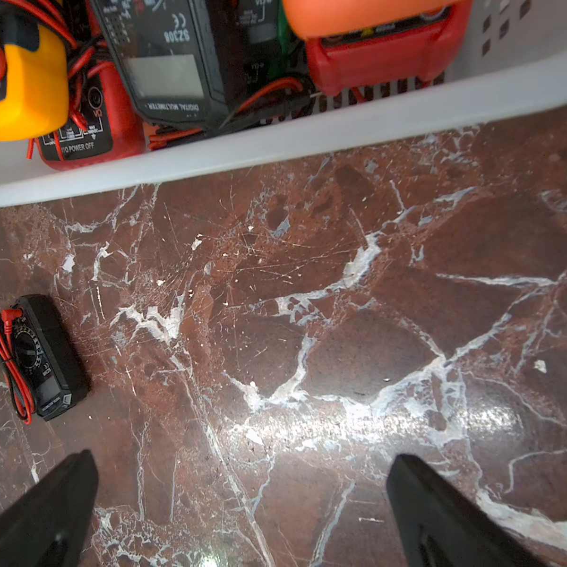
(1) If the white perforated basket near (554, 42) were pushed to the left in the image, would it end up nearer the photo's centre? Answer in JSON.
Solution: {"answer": "yes"}
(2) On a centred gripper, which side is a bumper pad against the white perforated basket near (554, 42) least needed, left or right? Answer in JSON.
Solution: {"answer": "left"}
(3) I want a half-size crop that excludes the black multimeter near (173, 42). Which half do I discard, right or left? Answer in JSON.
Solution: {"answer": "left"}
